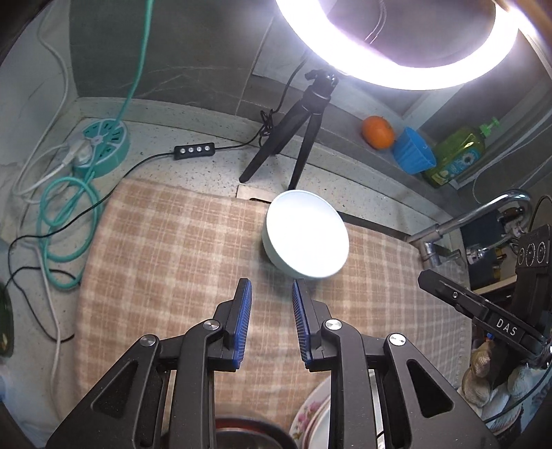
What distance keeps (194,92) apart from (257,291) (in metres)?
0.324

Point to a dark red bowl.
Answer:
[248, 428]

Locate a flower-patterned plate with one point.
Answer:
(311, 414)

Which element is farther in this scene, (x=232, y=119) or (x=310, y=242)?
(x=232, y=119)

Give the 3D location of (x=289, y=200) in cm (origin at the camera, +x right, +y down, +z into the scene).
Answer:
(2.0, -3.4, 24.6)

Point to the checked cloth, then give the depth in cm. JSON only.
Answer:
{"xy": [173, 259], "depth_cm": 22.5}

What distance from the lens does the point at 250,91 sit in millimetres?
316

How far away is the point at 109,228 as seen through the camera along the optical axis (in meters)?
0.203

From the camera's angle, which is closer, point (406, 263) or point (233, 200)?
point (233, 200)

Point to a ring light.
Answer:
[397, 73]

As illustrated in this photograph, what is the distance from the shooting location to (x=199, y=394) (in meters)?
0.044

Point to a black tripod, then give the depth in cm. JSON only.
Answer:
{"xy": [307, 142], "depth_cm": 26.6}

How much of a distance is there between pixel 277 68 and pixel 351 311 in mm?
457

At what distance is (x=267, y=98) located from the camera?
325mm

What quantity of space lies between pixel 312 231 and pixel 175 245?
0.531 feet

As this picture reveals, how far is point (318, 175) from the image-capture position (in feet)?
1.348

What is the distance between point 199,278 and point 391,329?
31.8 cm

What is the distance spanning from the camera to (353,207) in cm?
41.5

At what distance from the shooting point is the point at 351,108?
0.401 meters

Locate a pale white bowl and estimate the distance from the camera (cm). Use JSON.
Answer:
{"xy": [307, 238], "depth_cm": 23.2}

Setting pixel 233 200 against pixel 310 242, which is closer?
pixel 310 242

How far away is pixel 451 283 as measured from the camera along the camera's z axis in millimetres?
124

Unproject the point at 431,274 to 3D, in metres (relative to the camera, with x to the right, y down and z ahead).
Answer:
(0.133, 0.038, 0.139)
